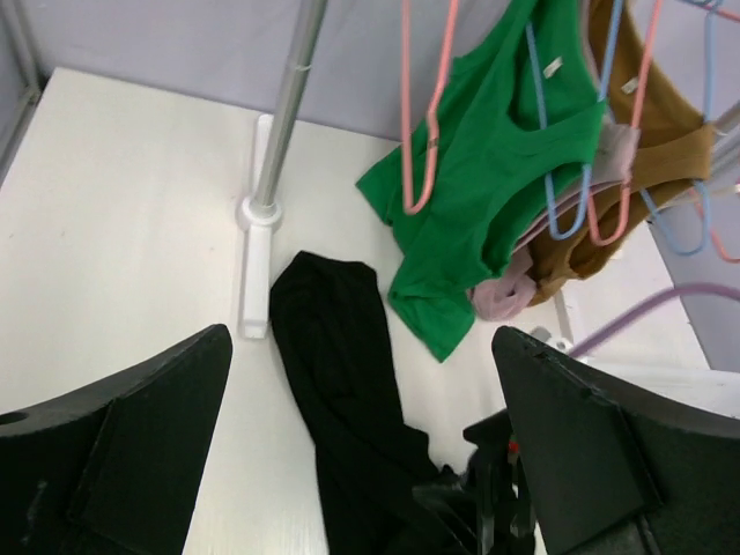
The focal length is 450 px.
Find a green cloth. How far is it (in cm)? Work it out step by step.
Location: (497, 155)
Endpoints: (390, 287), (580, 27)
Apparent size = √((580 − 390)² + (287 − 27)²) = 322 px
Actual size ≈ 37.4 cm
Distance = focal length × actual size ÷ apparent size = 450 × 37.4 ÷ 322 = 52.3 cm
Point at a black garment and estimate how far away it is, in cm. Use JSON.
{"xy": [330, 328], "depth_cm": 55.3}
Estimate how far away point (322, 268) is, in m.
0.587
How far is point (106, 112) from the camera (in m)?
0.637
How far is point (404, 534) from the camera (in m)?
0.472
